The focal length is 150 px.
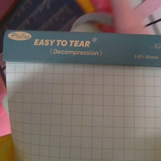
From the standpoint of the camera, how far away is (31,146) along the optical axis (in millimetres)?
75

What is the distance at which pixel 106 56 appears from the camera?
0.234 feet

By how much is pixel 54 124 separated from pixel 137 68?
48 mm

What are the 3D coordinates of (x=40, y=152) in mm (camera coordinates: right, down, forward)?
(-20, 35, 75)

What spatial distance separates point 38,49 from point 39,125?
0.121 feet

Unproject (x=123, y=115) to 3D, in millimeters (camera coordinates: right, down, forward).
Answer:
(21, 16, 72)

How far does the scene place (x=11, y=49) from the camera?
3.09 inches

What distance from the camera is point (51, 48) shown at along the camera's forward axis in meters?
0.075

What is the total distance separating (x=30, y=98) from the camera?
0.076m

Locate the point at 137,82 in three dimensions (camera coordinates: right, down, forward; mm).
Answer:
(27, 1, 72)

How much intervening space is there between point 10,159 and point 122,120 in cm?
5.8

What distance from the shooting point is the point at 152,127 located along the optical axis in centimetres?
7.0

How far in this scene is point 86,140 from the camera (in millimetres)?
73

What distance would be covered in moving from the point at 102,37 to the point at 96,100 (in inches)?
1.16

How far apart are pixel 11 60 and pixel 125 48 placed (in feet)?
0.183

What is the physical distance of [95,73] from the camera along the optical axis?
74 mm

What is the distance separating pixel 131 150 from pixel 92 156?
1.9 centimetres

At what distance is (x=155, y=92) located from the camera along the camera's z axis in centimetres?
7.1
